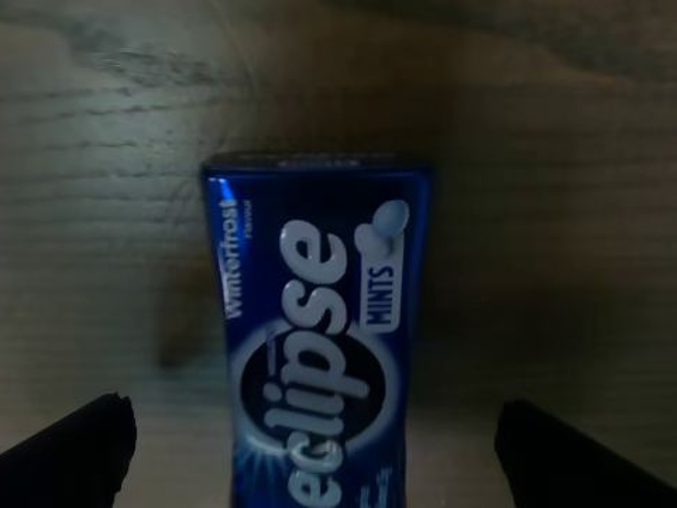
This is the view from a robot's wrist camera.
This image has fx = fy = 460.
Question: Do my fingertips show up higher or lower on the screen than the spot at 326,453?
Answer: higher

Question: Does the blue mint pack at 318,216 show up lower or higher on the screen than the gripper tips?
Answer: higher

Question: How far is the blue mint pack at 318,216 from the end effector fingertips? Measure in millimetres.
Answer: 45

